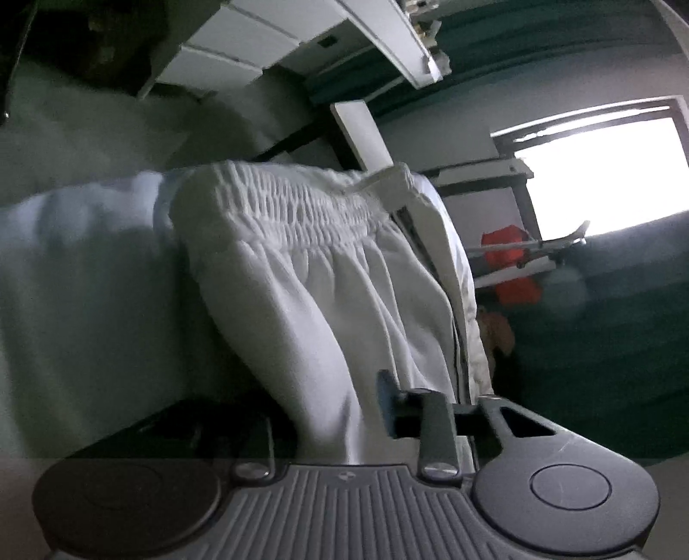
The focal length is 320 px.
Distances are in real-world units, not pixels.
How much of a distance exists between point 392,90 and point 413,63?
0.389 meters

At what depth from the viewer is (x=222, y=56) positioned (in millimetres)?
725

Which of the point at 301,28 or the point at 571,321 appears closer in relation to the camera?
the point at 301,28

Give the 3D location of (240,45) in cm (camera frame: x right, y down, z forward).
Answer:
(-33.0, -75.5, 70.6)

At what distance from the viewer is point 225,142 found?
1064mm

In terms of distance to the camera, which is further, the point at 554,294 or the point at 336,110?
the point at 554,294

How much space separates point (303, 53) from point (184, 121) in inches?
35.65

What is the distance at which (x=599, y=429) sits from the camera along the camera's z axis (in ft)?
4.796

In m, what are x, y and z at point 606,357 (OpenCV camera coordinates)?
(1.487, 0.352, 1.413)

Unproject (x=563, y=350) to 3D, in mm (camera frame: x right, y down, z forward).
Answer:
(1218, 303, 1542)

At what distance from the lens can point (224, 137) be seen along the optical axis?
1061mm

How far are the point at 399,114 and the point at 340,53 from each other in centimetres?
51.5

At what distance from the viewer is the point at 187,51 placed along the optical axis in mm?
620

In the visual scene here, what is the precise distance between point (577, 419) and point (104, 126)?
2615 mm

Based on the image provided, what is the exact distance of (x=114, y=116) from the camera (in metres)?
0.655

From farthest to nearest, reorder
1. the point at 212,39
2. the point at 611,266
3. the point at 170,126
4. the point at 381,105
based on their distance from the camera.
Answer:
the point at 381,105 > the point at 611,266 > the point at 170,126 > the point at 212,39

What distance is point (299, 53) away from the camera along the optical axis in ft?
4.439

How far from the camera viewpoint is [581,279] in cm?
141.3

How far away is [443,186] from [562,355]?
1.268 metres

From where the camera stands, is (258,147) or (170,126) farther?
(258,147)

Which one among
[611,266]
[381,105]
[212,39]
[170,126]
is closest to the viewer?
[212,39]

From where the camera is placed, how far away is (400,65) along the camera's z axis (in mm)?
1159

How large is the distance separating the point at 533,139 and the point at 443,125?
0.534 m
